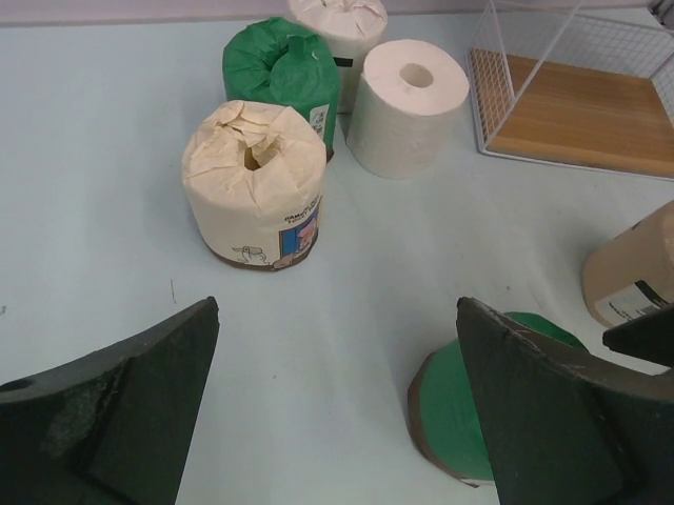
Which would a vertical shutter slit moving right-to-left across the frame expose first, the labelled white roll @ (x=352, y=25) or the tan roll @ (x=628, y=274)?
The tan roll.
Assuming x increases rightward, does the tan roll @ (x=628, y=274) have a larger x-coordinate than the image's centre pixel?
Yes.
